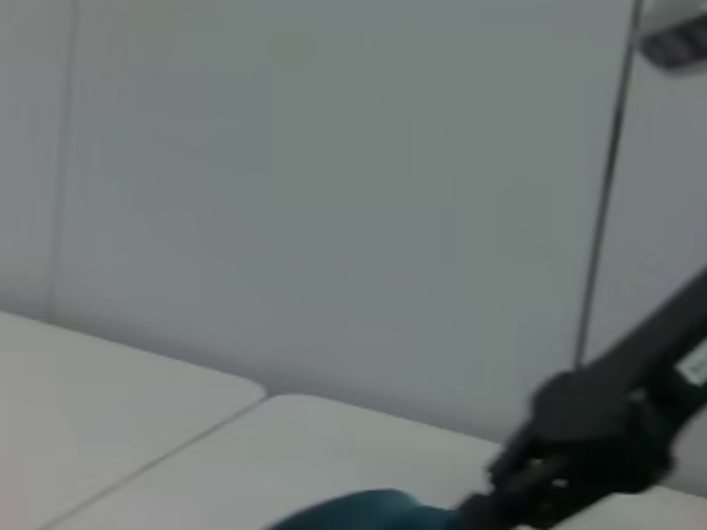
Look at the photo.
Question: How far from the camera would you say the spot at pixel column 551, row 462 is? Answer in m.
Answer: 0.550 m

Question: How far from the camera would you say the spot at pixel column 275, row 60 is? Answer in m.
Answer: 0.896 m

Question: How far from the camera would you say the spot at pixel column 160, row 330 is? Answer in m.
Answer: 0.962 m

Question: How far from the camera would you say the spot at pixel column 480, row 171 is? Answer in m.
Answer: 0.858 m

Question: How far from the camera would you say the spot at pixel column 180, row 98 is? Answer in m.
Answer: 0.926 m

Question: How far from the camera would you say the spot at pixel column 138, row 124 is? Answer in m.
Answer: 0.941 m

Question: How far is the spot at pixel column 155, row 224 from where the picture was taken? Answer in m.
Answer: 0.949 m

